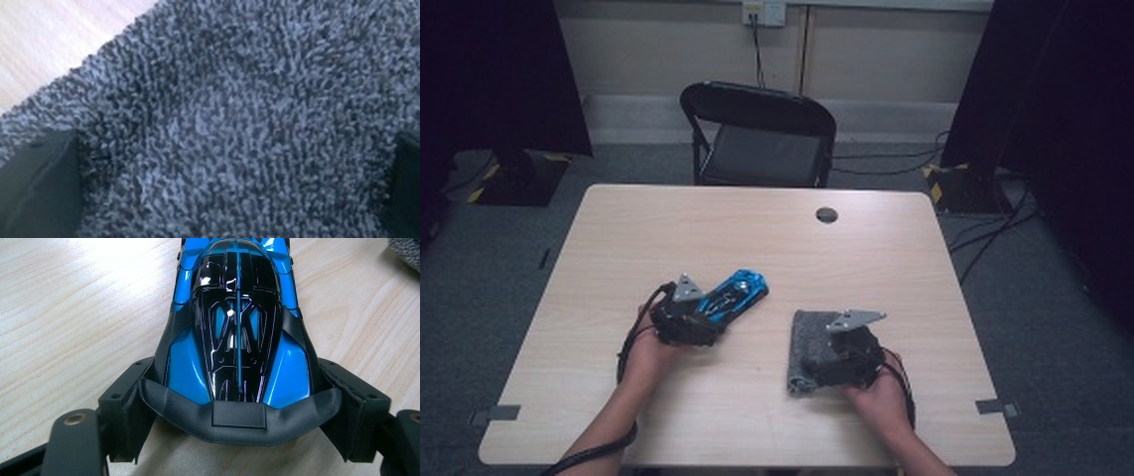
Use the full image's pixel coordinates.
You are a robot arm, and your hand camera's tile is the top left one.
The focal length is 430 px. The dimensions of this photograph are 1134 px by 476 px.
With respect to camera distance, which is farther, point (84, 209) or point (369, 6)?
point (369, 6)

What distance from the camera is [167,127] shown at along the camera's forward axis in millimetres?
106

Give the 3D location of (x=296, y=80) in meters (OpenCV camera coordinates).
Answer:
(0.022, -0.010, 0.112)

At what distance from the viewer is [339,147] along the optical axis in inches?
3.94

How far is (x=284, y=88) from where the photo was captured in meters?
0.111

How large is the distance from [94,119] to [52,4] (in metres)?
0.066

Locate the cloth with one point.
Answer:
(274, 44)

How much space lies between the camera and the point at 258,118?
105 millimetres

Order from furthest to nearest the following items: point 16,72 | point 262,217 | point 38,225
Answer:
point 16,72
point 262,217
point 38,225

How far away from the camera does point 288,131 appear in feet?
0.335

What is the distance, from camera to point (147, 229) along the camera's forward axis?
9.3 centimetres

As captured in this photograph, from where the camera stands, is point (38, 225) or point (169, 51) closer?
point (38, 225)

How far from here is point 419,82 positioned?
4.28 inches

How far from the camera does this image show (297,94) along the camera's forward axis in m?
0.109

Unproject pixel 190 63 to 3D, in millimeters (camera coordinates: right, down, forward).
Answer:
(-5, -15, 116)

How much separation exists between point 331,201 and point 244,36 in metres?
0.053

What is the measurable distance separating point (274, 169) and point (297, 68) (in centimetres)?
3.1
